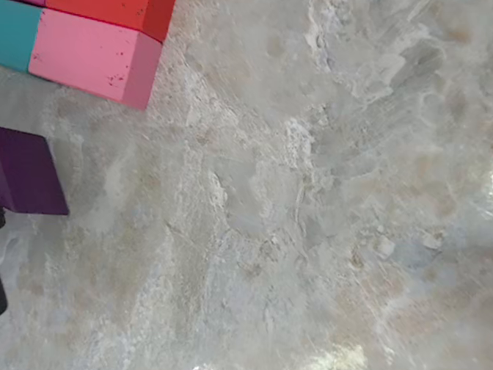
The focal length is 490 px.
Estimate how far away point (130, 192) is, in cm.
22.2
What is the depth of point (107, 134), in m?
0.23
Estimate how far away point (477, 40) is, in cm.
16.9
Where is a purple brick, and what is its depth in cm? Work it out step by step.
Position in the image: (4, 165)
Endpoints: (0, 205), (16, 130)
Size in pixels = √((16 - 0)² + (205 - 130)²) = 77 px
Actual size ≈ 3.3 cm
Distance = focal length × actual size / size in pixels = 490 × 3.3 / 77 = 21.0 cm
